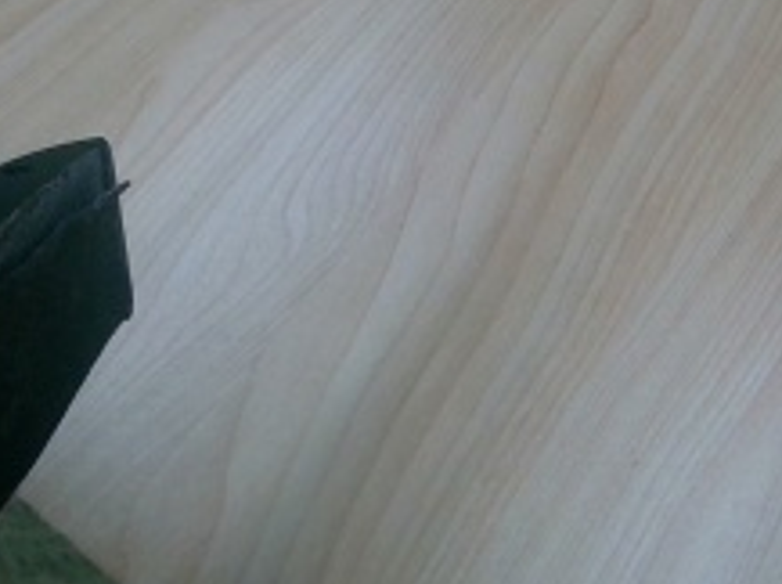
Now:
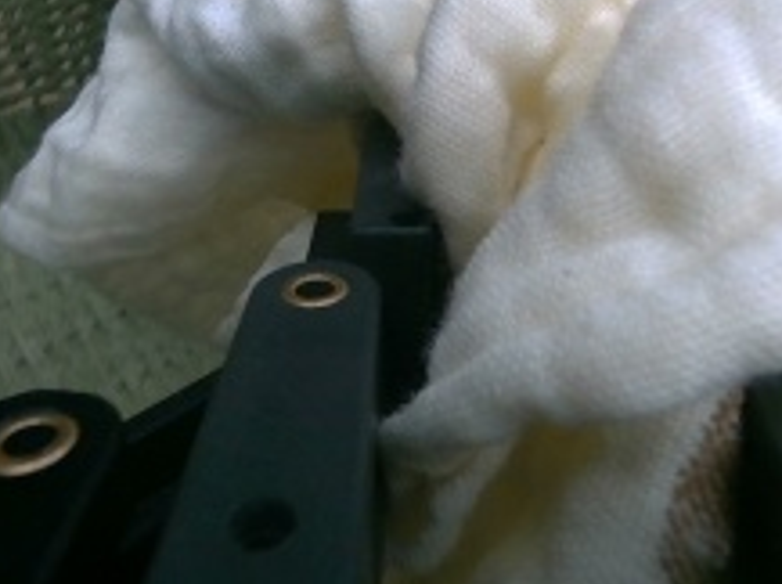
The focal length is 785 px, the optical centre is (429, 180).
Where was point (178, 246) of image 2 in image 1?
out of view
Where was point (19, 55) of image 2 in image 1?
out of view
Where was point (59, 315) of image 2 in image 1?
out of view
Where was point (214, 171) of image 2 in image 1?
out of view
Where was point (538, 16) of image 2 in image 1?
out of view
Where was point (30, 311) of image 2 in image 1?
out of view
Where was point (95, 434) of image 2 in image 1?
on the gripper
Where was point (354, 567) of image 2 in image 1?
on the gripper
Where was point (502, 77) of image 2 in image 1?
out of view
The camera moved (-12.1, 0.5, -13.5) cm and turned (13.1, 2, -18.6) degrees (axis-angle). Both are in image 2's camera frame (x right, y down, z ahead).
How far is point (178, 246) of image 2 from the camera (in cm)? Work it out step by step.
Match in image 1: out of view, so can't triangulate
Estimated depth ≈ 13.6 cm
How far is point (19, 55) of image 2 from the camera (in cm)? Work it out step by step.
Match in image 1: out of view, so can't triangulate
Estimated depth ≈ 33.0 cm
